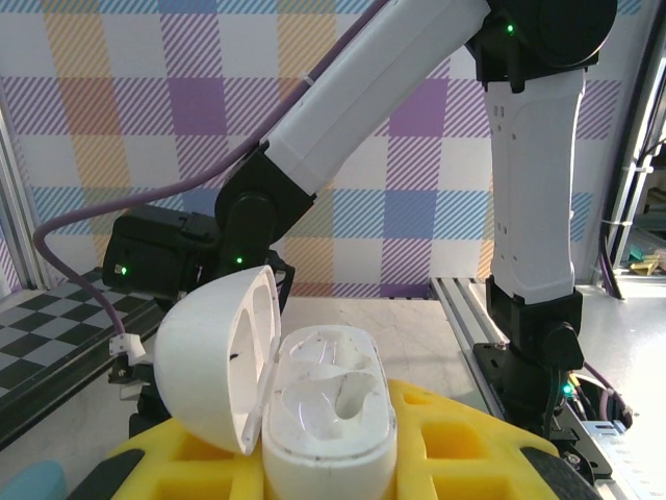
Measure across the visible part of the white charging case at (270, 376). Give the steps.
Actual size ~ 4.1 cm
Edges: (176, 305), (394, 469)
Size in the image = sqrt((394 - 176)**2 + (469 - 305)**2) = 273 px
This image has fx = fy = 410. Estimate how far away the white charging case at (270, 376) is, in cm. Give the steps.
Depth = focal length * actual size / size in the image = 410 * 4.1 / 273 = 6.2 cm
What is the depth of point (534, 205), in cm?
33.6
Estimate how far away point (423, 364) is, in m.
0.517
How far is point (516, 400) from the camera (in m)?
0.428
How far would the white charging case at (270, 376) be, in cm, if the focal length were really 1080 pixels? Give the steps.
Depth = focal length * actual size / size in the image = 1080 * 4.1 / 273 = 16.2 cm
